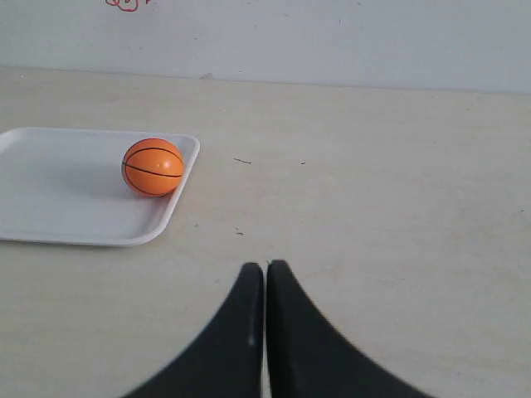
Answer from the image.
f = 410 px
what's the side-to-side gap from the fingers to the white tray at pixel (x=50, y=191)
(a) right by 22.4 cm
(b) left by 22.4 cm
b
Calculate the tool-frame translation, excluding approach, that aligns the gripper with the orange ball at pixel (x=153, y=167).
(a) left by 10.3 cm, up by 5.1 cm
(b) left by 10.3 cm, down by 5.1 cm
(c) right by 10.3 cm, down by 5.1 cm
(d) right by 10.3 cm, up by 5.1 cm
b
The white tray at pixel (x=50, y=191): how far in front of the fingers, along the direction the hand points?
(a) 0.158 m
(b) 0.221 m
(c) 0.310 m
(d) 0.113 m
c
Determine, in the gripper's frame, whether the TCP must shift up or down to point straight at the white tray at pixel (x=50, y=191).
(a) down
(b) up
a
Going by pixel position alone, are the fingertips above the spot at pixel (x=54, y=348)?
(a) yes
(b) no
a
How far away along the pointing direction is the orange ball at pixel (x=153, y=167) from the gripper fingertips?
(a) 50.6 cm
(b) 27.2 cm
b
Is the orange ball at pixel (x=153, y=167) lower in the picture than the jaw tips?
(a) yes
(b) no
b
